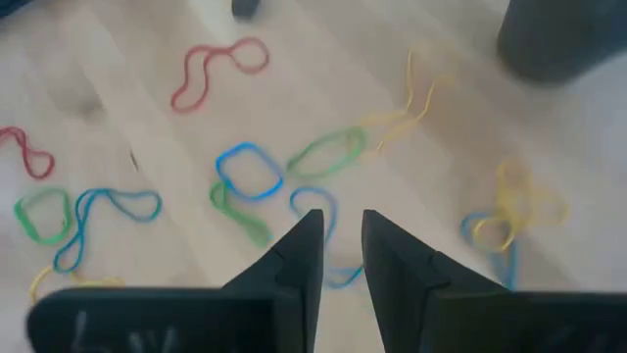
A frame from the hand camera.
Query: For the blue loop pulled almost square at pixel [236, 150], what's the left/right correction for the gripper? No need to be exact. Don't use digits.
Result: Eight centimetres to the left
Query: Report the distance the blue loop pulled almost square at pixel [236, 150] lies ahead of the fingertips along the gripper's heading. No need to be exact. Don't use digits.
Result: Twenty centimetres
